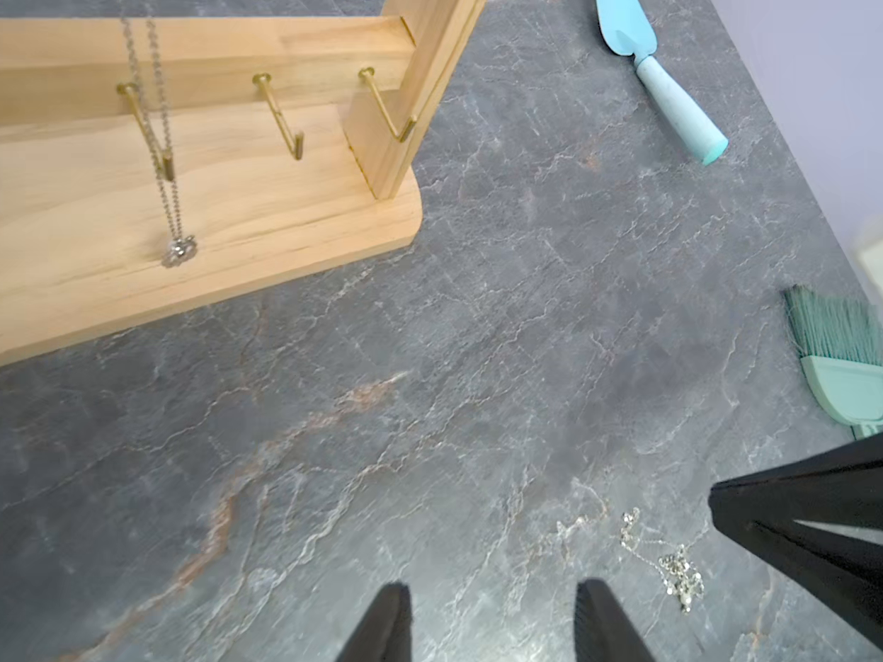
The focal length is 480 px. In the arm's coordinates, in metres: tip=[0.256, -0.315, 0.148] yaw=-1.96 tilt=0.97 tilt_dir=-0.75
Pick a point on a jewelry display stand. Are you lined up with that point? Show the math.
Jewelry display stand: pixel (4, 283)
Spot straight below the gripper: (344, 584)
Error right in the image: about -0.136 m
Error up in the image: about 0.095 m
Image right, in the arm's axes = (cos(yaw), sin(yaw)) = (cos(-1.96), sin(-1.96)) = (-0.379, -0.925)
Image up, in the arm's axes = (-sin(yaw), cos(yaw)) = (0.925, -0.379)
Move = error right * image right + error up * image up = -0.136 * (-0.379, -0.925) + 0.095 * (0.925, -0.379) = (0.139, 0.090) m
Goal = tip + move = (0.256, -0.315) + (0.139, 0.090) = (0.395, -0.225) m
Length of the move = sqrt(0.139^2 + 0.090^2) = 0.166 m
Lined up (within 0.02 m)? 0.166 >= 0.02, so no
